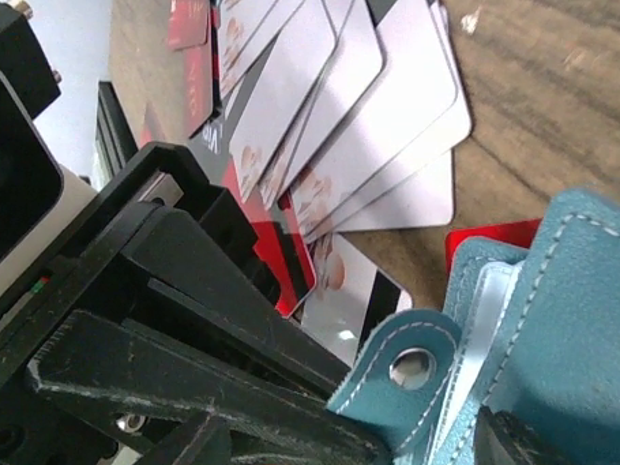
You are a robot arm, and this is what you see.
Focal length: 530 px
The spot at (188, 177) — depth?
About 16.7 cm.

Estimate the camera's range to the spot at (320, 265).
About 18.6 cm.

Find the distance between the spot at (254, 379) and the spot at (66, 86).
About 60.3 cm.

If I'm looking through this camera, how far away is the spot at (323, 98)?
About 17.5 cm.

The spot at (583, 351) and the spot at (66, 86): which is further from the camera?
The spot at (66, 86).

